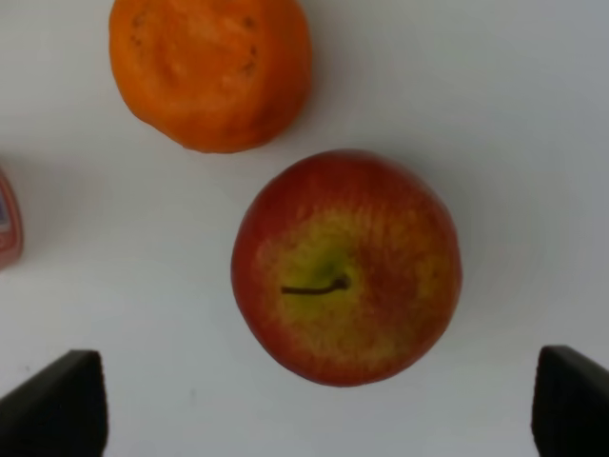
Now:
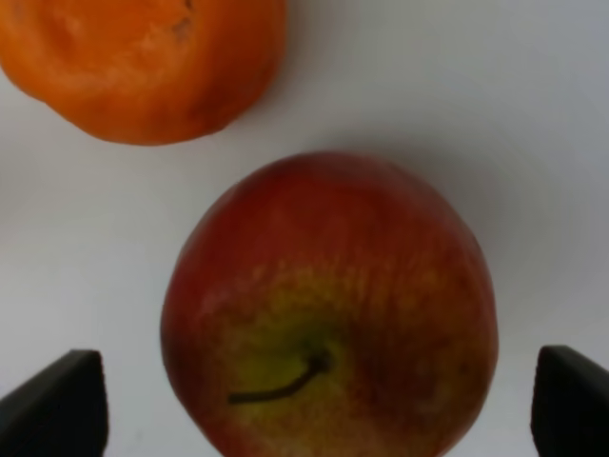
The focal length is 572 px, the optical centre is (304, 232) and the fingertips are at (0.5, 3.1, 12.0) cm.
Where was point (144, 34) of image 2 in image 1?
[223, 72]
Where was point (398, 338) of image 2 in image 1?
[391, 253]
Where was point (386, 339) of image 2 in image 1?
[384, 255]
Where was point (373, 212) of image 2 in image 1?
[373, 175]
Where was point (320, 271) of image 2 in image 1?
[340, 211]
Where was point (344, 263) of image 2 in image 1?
[355, 205]
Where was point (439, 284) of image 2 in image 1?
[417, 218]
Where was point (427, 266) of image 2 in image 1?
[409, 207]
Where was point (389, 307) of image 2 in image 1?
[385, 232]
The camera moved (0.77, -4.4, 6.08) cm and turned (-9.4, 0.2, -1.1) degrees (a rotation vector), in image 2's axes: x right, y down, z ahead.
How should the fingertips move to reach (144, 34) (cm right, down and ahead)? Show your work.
Match in image 1: (223, 72)
Lens distortion: small
Corrected for the turn = (223, 72) rotated by (9.4, -0.2, 1.1) degrees = (220, -37)
Shift in x = 220 - 144 = 76 px
Pixels from centre = 220 - 304 = -84 px
Depth = (focal length * move right - pixels from centre * move ahead) / shift = (572 * 0.77 - (-84) * 6.08) / 76 = (440.44 - (-510.72)) / 76 = 951.16 / 76 = 12.5 cm
Right of the camera = (x - centre x) * depth / focal length = (144 - 304) * 12.5 / 572 = -3.5 cm
Down from the camera = (y - centre y) * depth / focal length = (34 - 232) * 12.5 / 572 = -4.3 cm
Offset = (right, down, depth) - fingertips = (-3.5, -4.3, 12.5) - (0.5, 3.1, 12.0) = (-4.0, -7.4, 0.5) cm
Would the fingertips close on that exact spot? no
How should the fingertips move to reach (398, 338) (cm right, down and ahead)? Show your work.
Match in image 1: (391, 253)
Lens distortion: small
Corrected for the turn = (391, 253) rotated by (9.4, -0.2, 1.1) degrees = (390, 160)
Shift in y = 160 - 338 = -178 px
Pixels from centre = 160 - 232 = -72 px
Depth = (focal length * move down - pixels from centre * move ahead) / shift = (572 * (-4.4) - (-72) * 6.08) / (-178) = (-2516.8 - (-437.76)) / (-178) = -2079.04 / (-178) = 11.7 cm
Right of the camera = (x - centre x) * depth / focal length = (398 - 304) * 11.7 / 572 = 1.9 cm
Down from the camera = (y - centre y) * depth / focal length = (338 - 232) * 11.7 / 572 = 2.2 cm
Offset = (right, down, depth) - fingertips = (1.9, 2.2, 11.7) - (0.5, 3.1, 12.0) = (1.4, -0.9, -0.3) cm
Would the fingertips close on that exact spot? yes
